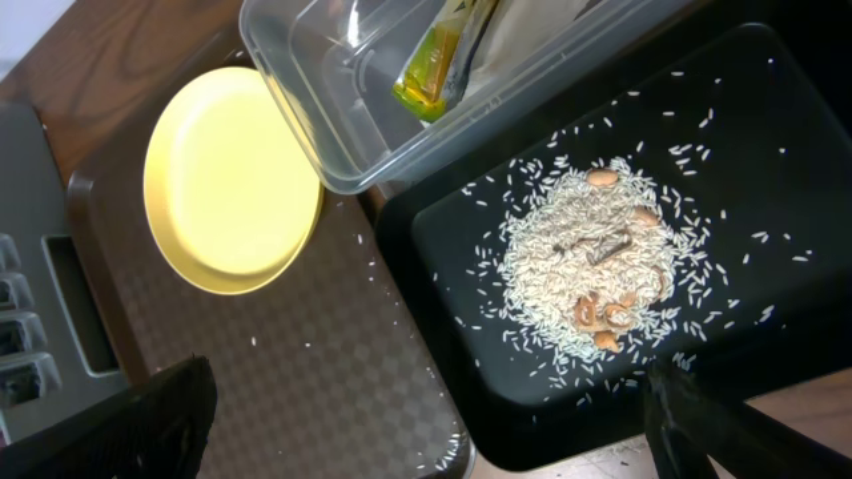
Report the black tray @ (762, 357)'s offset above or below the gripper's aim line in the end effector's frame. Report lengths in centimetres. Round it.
Shift 9 centimetres down.
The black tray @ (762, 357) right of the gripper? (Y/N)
Y.
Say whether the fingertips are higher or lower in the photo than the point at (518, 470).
The fingertips are higher in the photo.
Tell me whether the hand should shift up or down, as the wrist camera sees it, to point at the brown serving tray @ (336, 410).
Direction: down.
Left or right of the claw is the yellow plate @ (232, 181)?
My answer: left.
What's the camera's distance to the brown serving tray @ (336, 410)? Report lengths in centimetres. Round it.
Roughly 34 centimetres from the viewpoint.
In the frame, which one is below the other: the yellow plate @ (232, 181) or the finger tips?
The finger tips appear below the yellow plate @ (232, 181) in the frame.
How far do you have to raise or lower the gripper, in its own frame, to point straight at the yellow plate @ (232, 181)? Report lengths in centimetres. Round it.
It's 4 centimetres down in the gripper's frame.
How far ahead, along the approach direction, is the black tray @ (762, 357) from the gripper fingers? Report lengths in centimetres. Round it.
Approximately 12 centimetres.
